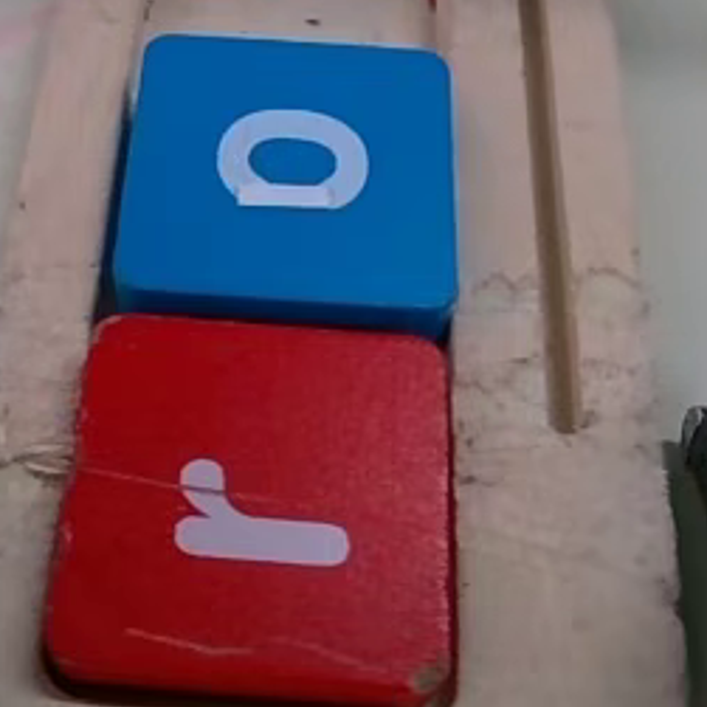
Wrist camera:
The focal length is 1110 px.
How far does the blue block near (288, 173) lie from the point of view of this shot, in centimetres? The blue block near (288, 173) sits about 10.3 cm away.
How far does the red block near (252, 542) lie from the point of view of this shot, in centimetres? The red block near (252, 542) sits about 8.8 cm away.
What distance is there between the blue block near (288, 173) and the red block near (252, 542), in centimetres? Around 3.6 cm.
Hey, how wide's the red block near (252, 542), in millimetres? It's about 31 mm across.
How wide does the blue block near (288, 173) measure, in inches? Close to 1.2 in.
